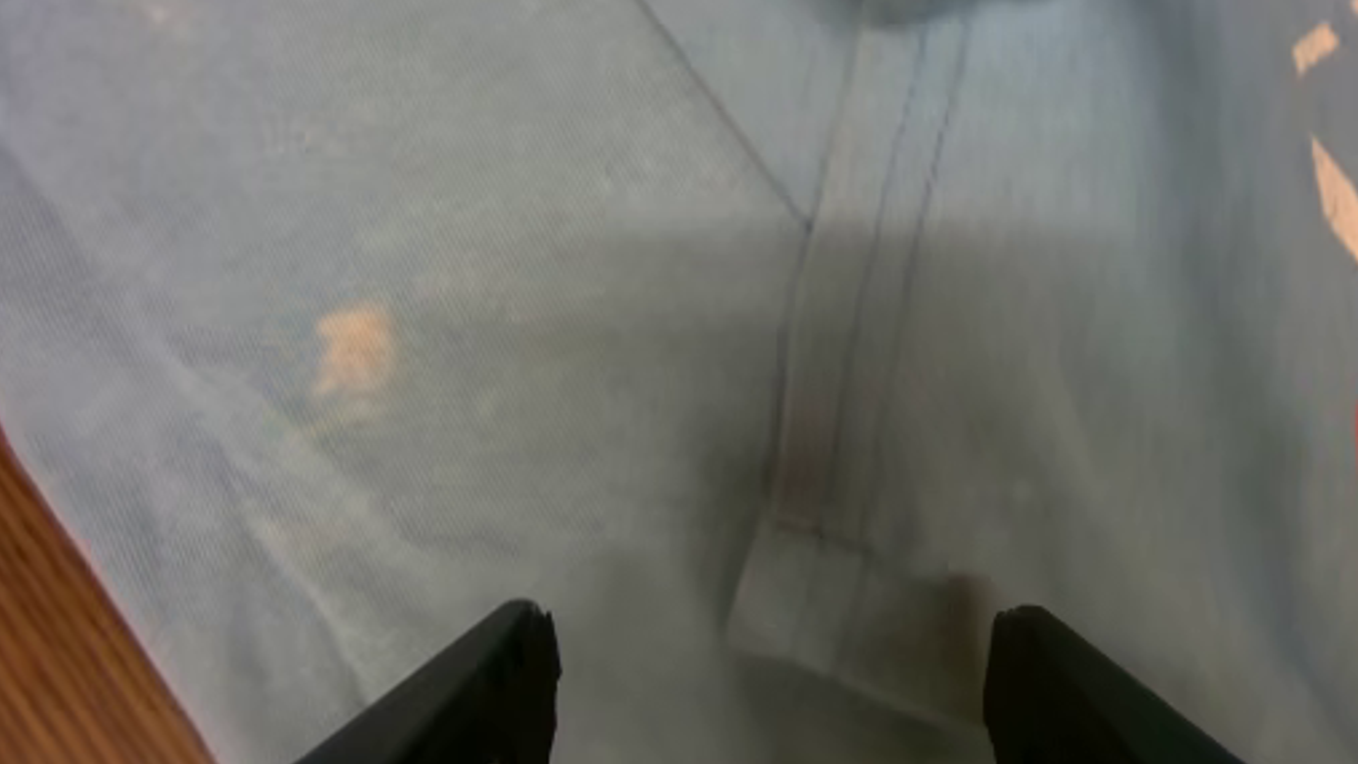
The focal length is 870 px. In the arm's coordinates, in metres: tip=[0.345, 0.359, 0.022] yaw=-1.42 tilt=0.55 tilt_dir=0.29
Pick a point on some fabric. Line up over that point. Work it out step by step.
Fabric: pixel (767, 256)
Going straight down, the gripper lands at: (784, 604)
Offset right in the image ~ -0.003 m
Offset up in the image ~ 0.049 m
Image right, in the arm's axes = (cos(yaw), sin(yaw)) = (cos(-1.42), sin(-1.42)) = (0.150, -0.989)
Image up, in the arm's axes = (-sin(yaw), cos(yaw)) = (0.989, 0.150)
Move = offset right * image right + offset up * image up = -0.003 * (0.150, -0.989) + 0.049 * (0.989, 0.150) = (0.048, 0.010) m
Target = tip + move = (0.345, 0.359) + (0.048, 0.010) = (0.393, 0.369) m
Length of the move = sqrt(0.048**2 + 0.010**2) = 0.049 m
Lined up before the move (within 0.02 m)? 0.049 >= 0.02, so no
